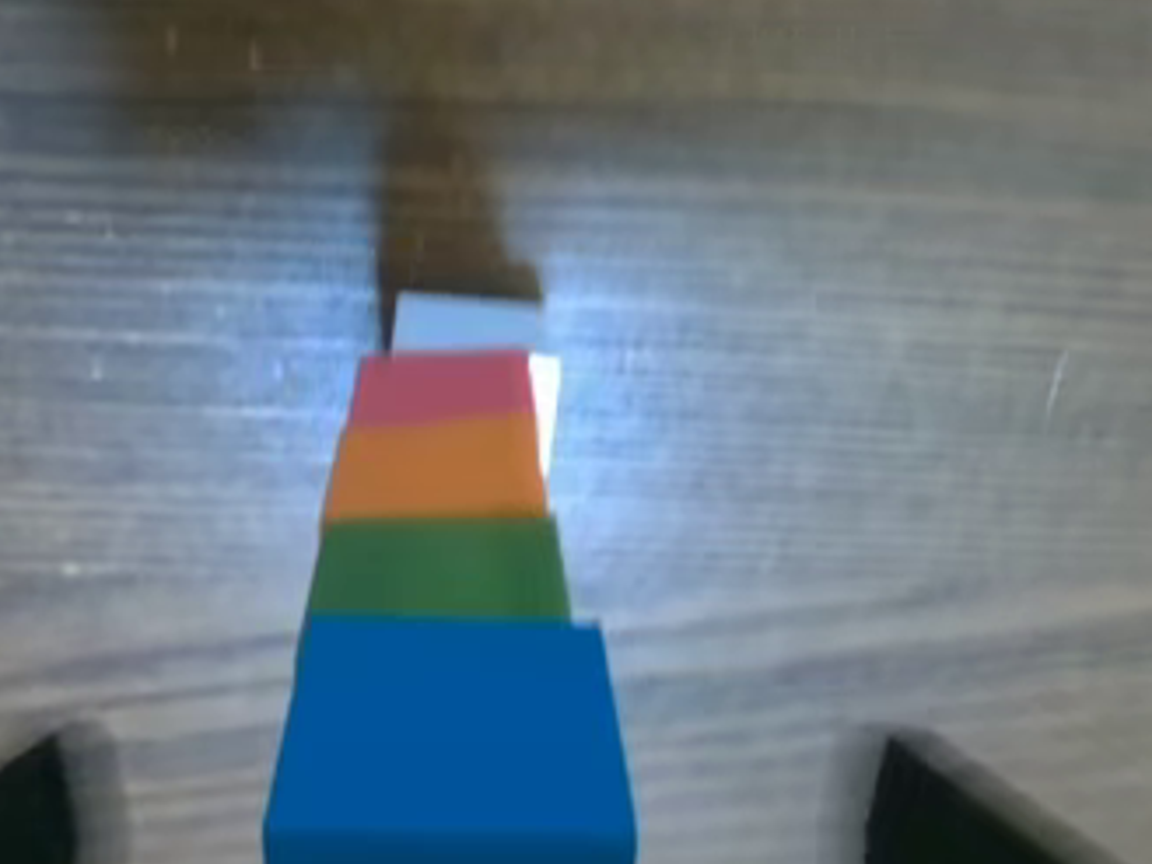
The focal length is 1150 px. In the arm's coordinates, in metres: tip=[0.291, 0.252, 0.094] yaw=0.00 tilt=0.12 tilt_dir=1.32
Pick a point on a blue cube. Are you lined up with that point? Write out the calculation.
Blue cube: at (453, 806)
Going straight down, the gripper lands at: (478, 783)
Error right in the picture ≈ -0.003 m
Error up in the picture ≈ 0.008 m
Picture right, in the arm's axes = (cos(yaw), sin(yaw)) = (cos(0.00), sin(0.00)) = (1.000, 0.000)
Picture up, in the arm's axes = (-sin(yaw), cos(yaw)) = (0.000, 1.000)
Move = error right × picture right + error up × picture up = -0.003 × (1.000, 0.000) + 0.008 × (0.000, 1.000) = (-0.003, 0.008) m
Goal = tip + move = (0.291, 0.252) + (-0.003, 0.008) = (0.288, 0.260) m
Length of the move = √((-0.003)² + 0.008²) = 0.009 m
Lined up (within 0.02 m)? 0.009 < 0.02, so yes
